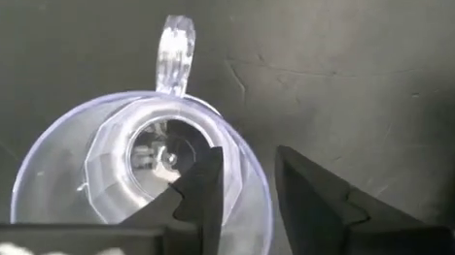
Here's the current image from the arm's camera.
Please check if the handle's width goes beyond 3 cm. No
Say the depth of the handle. I'd estimate 17.0 cm.
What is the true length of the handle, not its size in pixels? I make the handle about 4.3 cm.
